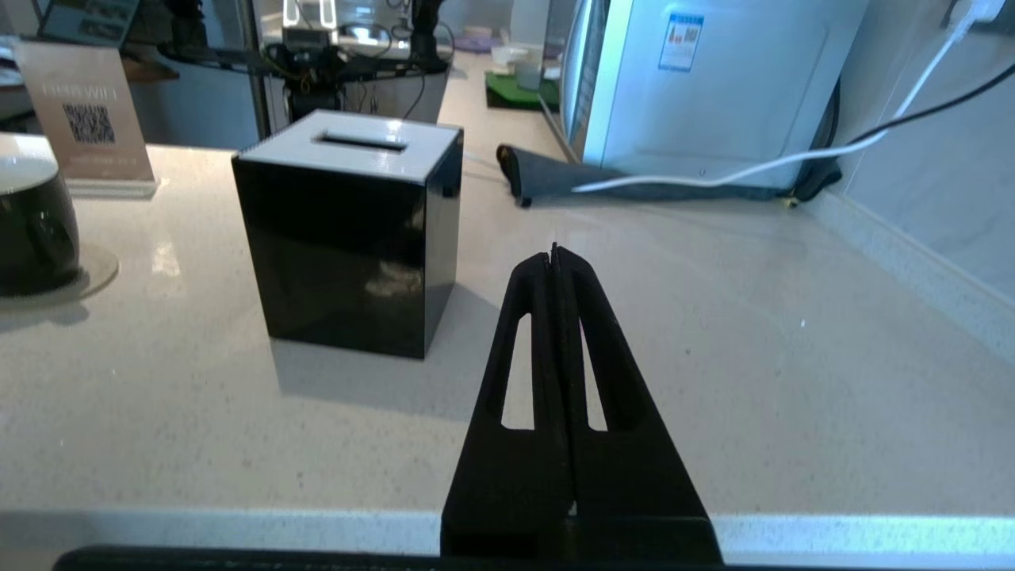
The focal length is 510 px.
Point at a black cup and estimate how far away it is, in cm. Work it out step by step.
Pixel: (40, 268)
Opposite edges: (39, 159), (39, 293)
Apparent size = 293 - 159 = 134 px
Physical size ≈ 11.2 cm
Distance from the camera = focal length * physical size / apparent size = 510 * 11.2 / 134 = 42.6 cm
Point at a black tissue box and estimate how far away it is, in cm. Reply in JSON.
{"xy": [350, 181], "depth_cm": 32.8}
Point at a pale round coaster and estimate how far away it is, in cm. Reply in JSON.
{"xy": [100, 264], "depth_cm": 47.5}
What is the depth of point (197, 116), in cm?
168.1
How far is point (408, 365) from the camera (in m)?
0.398
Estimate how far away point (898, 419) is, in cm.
40.5
